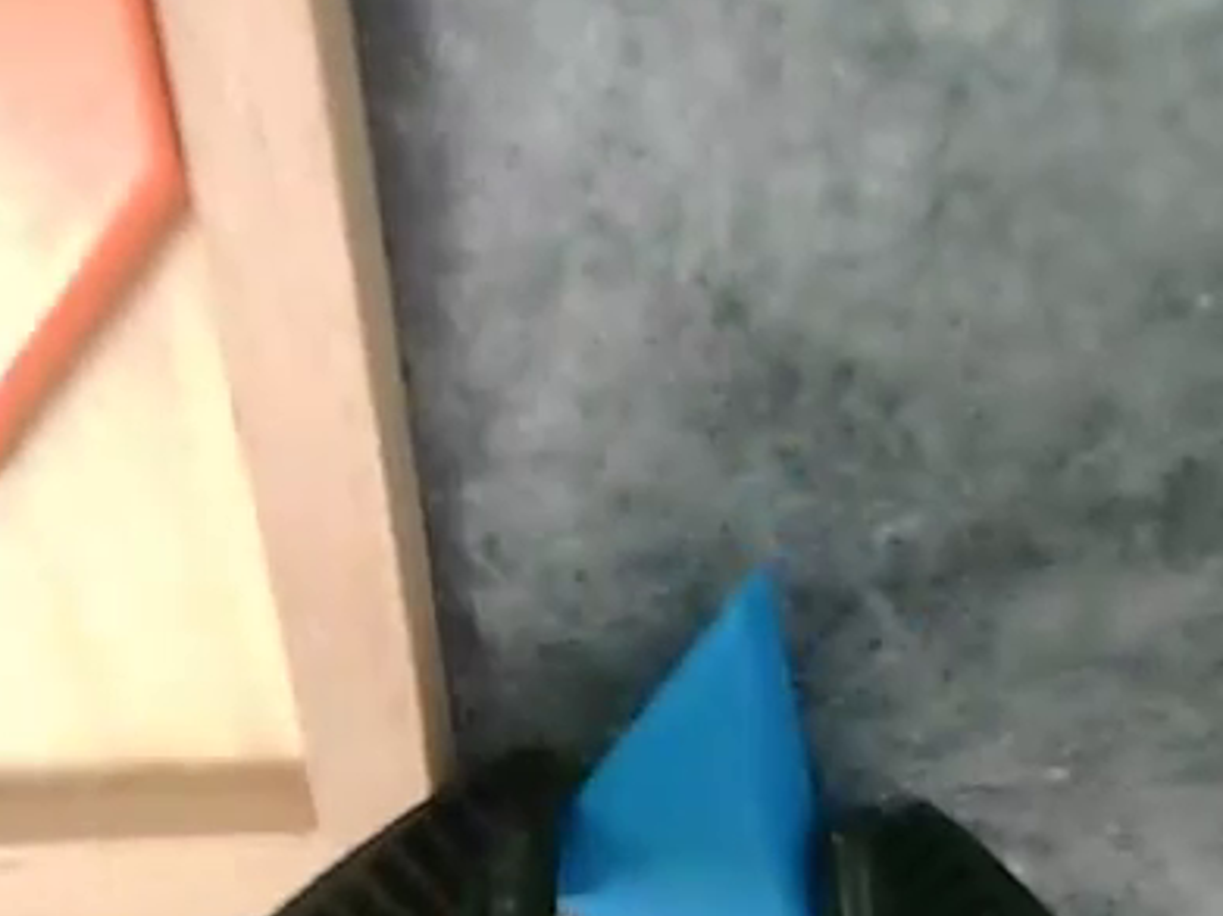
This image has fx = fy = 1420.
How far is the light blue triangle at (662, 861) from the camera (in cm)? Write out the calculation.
Actual span ≈ 2.2 cm
Endpoints: (559, 882), (820, 831)
Span in pixels = sqrt((820 - 559)^2 + (882 - 831)^2) = 266 px
Distance from the camera = focal length * actual span / span in pixels = 1420 * 2.2 / 266 = 11.7 cm
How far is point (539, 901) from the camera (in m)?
0.11
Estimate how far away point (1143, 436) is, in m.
0.11
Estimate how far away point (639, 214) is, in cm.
10.2
